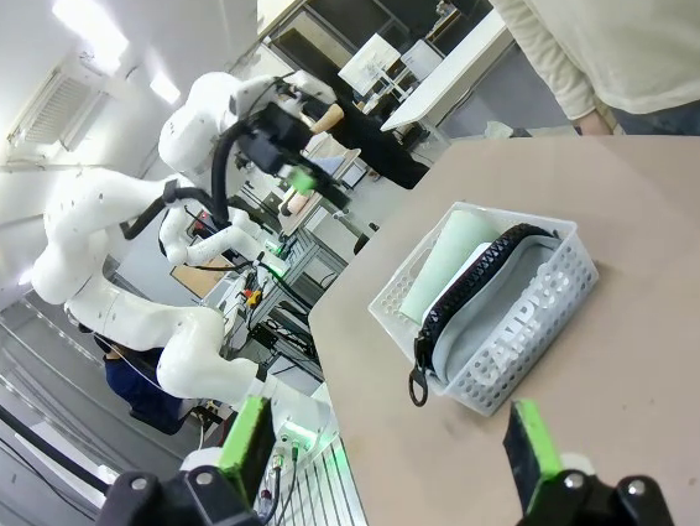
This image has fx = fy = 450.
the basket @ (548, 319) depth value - 413 millimeters
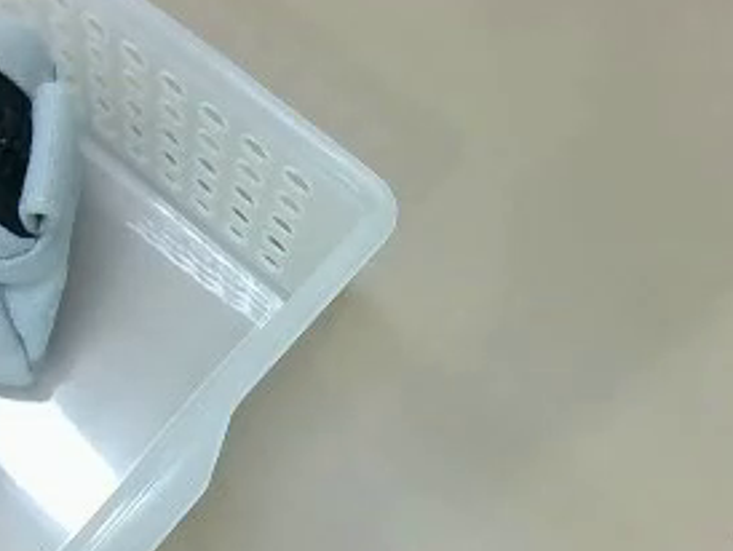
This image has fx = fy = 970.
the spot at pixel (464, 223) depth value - 289 millimeters
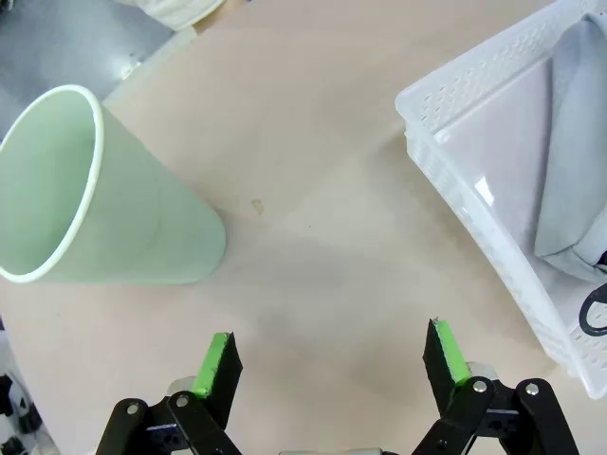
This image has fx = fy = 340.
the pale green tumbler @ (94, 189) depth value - 103 millimeters
